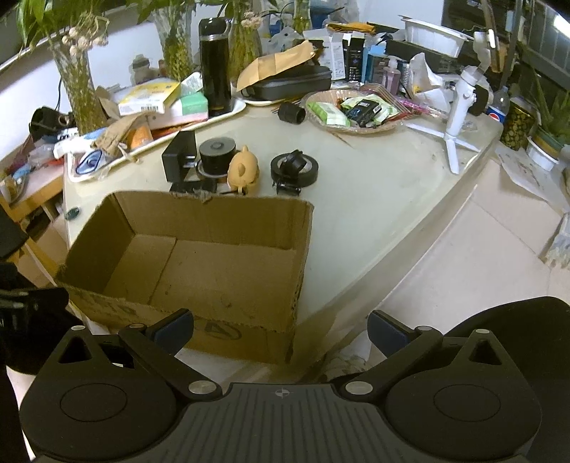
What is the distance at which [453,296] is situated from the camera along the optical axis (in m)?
0.80

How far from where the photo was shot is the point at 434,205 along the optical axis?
1.227 feet

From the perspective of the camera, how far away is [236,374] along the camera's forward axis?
21.9 cm

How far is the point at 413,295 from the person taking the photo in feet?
2.63

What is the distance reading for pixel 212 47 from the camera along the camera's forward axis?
0.43 meters

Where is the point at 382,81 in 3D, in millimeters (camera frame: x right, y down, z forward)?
(304, -504, 657)

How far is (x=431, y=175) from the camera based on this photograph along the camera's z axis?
42.6 cm

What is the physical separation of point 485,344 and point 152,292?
0.29 meters

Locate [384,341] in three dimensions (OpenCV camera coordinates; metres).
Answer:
(0.046, 0.042, 0.108)

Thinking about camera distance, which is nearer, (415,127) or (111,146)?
(111,146)

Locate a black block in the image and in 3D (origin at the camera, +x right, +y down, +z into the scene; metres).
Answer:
(180,160), at (-0.153, -0.130, 0.365)

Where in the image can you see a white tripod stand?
[460,107]

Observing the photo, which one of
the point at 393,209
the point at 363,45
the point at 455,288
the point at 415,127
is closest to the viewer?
the point at 393,209

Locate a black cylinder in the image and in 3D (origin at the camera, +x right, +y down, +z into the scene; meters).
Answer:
[217, 155], at (-0.096, -0.137, 0.375)

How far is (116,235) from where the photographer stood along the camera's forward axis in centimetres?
27.9

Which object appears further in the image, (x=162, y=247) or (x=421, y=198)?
(x=421, y=198)

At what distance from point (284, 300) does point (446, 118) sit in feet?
2.14

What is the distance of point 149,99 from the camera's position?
1.405ft

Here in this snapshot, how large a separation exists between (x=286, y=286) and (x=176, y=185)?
0.752ft

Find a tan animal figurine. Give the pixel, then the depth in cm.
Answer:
[244,171], 33.1 cm

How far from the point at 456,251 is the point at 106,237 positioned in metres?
1.12
